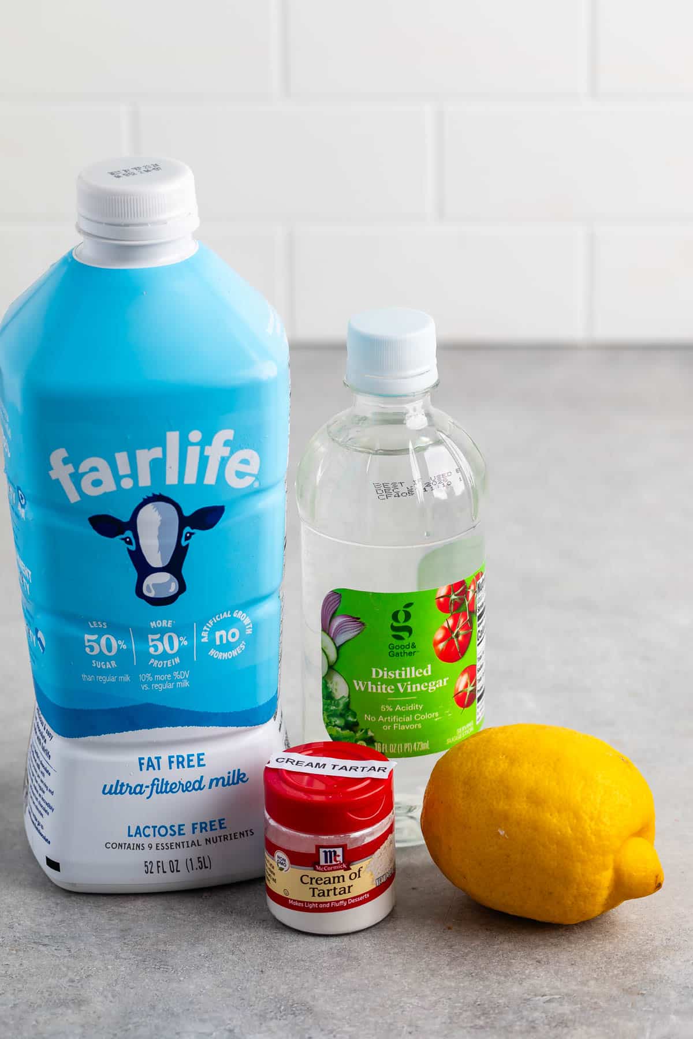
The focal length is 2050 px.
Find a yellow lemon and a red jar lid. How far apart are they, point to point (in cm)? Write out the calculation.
Yellow lemon: pixel (541, 823), depth ≈ 72.4 cm
Red jar lid: pixel (328, 793), depth ≈ 73.6 cm
Offset in the image plane ≈ 7.6 cm
Depth offset = 73.6 - 72.4 = 1.2 cm
Total distance = √(offset in the image plane² + depth offset²) = √(7.6² + 1.2²) = 7.7 cm
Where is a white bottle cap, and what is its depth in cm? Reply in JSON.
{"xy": [136, 200], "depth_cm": 71.8}
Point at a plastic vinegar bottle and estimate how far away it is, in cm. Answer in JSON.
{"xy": [392, 562], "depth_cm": 84.9}
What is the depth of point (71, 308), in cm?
72.2
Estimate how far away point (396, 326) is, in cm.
75.5
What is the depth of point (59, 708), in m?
0.77
